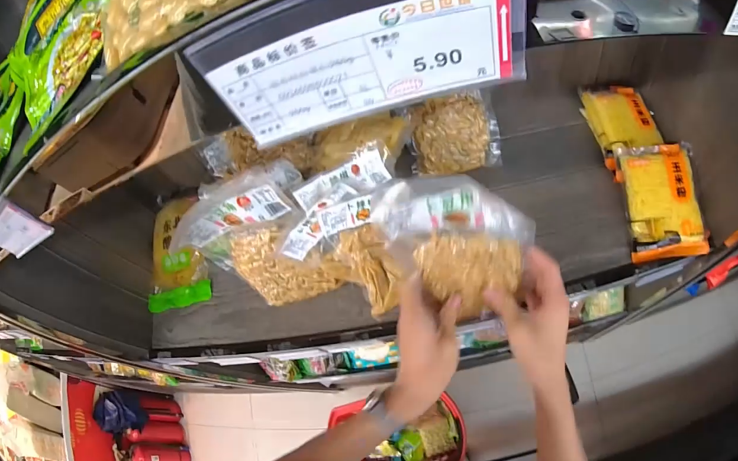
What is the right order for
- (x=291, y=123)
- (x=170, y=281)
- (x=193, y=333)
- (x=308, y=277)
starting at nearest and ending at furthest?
(x=291, y=123), (x=308, y=277), (x=193, y=333), (x=170, y=281)

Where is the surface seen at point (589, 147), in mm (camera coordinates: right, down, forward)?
(388, -149, 546)

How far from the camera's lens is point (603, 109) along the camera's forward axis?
487mm

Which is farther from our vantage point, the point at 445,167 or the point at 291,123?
the point at 445,167

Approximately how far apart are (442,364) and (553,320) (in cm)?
12.6

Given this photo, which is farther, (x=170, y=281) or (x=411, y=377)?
(x=170, y=281)

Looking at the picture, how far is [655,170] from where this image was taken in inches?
16.66

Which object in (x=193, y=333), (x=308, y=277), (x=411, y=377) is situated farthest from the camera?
(x=193, y=333)

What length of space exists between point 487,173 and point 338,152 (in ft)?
0.812

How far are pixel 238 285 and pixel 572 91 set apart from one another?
0.718 metres

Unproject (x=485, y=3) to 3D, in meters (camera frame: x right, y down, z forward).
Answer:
(0.030, -0.064, 0.084)

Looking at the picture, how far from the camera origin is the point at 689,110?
1.255ft

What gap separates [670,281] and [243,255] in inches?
36.51

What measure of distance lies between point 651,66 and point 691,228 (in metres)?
0.302

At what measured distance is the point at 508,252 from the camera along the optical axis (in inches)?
14.33

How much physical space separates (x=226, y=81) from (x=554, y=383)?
38.9cm

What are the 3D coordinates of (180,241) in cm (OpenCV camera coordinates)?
(-26.4, 1.7, 45.5)

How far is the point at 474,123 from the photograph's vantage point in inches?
20.99

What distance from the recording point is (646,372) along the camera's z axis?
3.717ft

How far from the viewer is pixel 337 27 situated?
0.091 m

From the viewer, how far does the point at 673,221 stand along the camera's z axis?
0.406 metres

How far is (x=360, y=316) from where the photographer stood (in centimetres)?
54.6

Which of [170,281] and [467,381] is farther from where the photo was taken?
[467,381]
